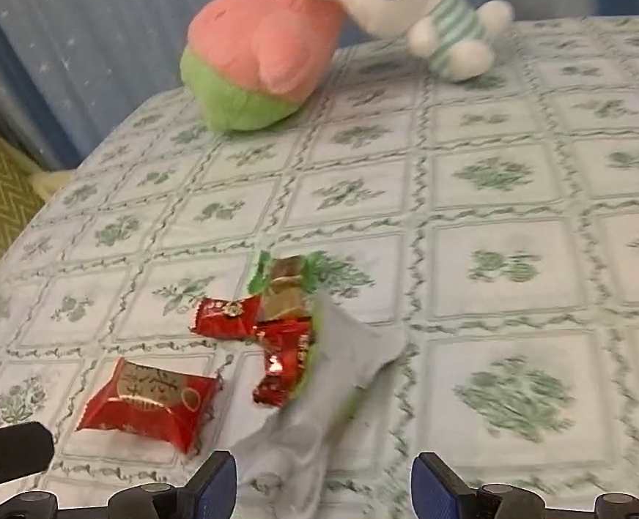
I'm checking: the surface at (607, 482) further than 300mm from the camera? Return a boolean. false
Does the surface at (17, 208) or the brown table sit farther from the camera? not found
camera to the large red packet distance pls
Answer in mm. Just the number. 241
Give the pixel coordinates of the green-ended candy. (286, 284)
